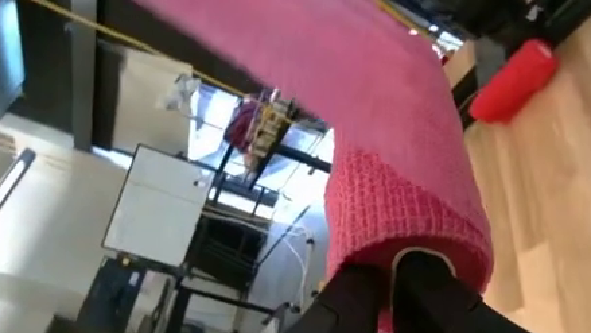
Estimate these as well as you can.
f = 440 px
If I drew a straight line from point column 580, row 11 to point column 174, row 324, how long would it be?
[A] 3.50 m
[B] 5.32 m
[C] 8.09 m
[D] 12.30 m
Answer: [A]
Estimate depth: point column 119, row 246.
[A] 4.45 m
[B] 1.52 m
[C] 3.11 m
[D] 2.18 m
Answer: [A]
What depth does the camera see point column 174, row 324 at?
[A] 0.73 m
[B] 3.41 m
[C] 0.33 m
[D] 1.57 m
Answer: [B]
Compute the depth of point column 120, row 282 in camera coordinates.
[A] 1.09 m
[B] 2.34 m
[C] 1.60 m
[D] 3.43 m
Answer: [D]
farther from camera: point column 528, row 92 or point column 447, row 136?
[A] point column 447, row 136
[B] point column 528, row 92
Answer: [B]
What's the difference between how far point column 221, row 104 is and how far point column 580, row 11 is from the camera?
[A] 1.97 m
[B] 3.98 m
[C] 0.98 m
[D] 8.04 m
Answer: [B]
